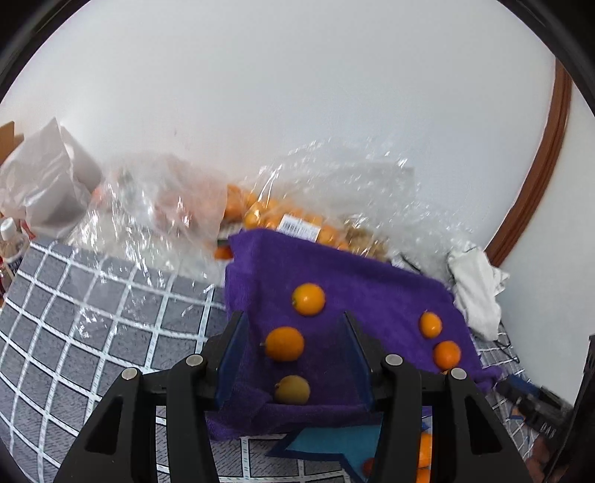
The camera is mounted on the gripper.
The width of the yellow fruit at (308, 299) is 3.4 cm.
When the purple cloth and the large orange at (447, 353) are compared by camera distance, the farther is the purple cloth.
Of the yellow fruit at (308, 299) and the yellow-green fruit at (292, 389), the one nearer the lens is the yellow-green fruit.
